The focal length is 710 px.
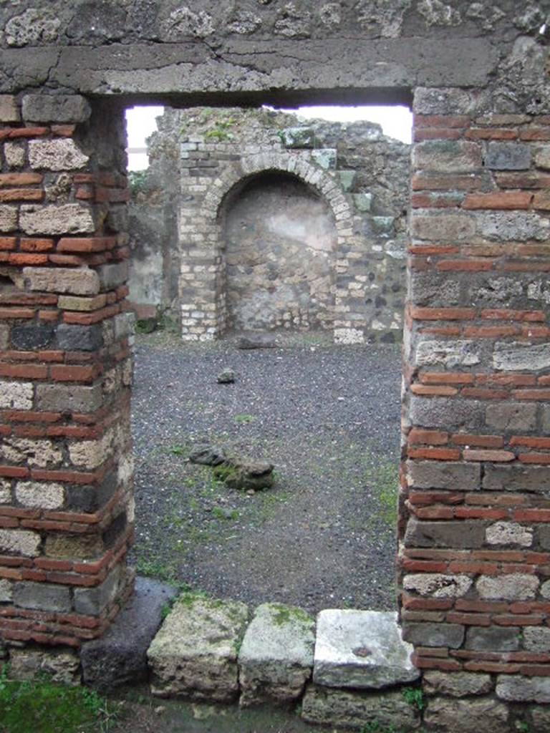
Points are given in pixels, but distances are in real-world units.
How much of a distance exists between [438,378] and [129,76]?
1.88m

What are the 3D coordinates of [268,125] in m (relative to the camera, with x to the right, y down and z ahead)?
(-0.10, -3.78, 11.19)

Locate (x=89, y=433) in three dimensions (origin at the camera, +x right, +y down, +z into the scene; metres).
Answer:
(-0.88, 0.32, 3.36)

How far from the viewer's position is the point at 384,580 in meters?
4.66

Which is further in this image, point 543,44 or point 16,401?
point 16,401

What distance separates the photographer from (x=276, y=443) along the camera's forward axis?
725 cm

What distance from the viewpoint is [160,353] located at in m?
11.2

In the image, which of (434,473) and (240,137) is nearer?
(434,473)

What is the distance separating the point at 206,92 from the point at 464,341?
1561 mm

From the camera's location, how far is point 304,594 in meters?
4.51

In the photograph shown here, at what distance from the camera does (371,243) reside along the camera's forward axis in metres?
11.3

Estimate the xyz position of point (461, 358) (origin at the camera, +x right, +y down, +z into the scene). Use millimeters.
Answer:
(800, -32, 3059)

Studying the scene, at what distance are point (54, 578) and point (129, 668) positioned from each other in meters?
0.58

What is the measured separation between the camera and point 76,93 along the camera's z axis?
3152 millimetres

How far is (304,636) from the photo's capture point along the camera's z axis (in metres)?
3.58

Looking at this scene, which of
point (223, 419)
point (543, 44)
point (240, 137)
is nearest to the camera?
point (543, 44)

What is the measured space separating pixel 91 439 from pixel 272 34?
1.98 metres

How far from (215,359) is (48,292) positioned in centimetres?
736

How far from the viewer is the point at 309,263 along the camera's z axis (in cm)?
1215

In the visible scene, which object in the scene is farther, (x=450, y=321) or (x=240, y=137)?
(x=240, y=137)

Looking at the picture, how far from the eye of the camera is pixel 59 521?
3.44 meters

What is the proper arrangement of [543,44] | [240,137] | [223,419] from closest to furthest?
1. [543,44]
2. [223,419]
3. [240,137]

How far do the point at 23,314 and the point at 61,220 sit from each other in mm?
479
